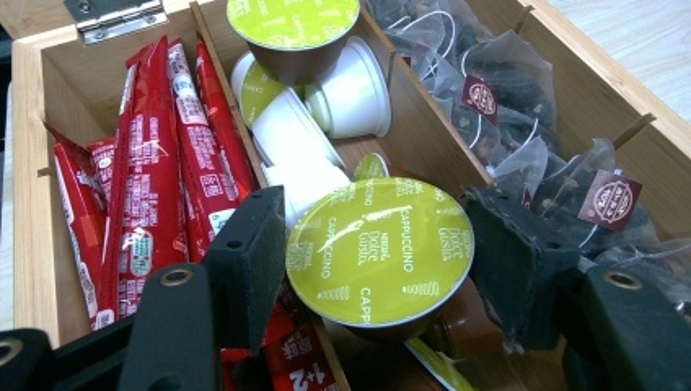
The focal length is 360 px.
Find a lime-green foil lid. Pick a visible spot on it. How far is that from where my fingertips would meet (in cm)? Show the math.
Where the fingertips would meet: pixel (375, 219), depth ≈ 11.4 cm
Lime-green foil lid: pixel (382, 240), depth ≈ 9.1 cm
Forward = object depth − fingertip depth = 9.1 − 11.4 = -2.3 cm
Right of the fingertips ≈ 0.0 cm
Down from the fingertips ≈ 0.4 cm
Straight-line distance = √(forward² + right² + down²) = √((-2.3)² + 0.0² + 0.4²) = 2.3 cm
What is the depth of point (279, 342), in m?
0.121
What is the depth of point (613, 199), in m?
0.135
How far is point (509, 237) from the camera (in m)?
0.075
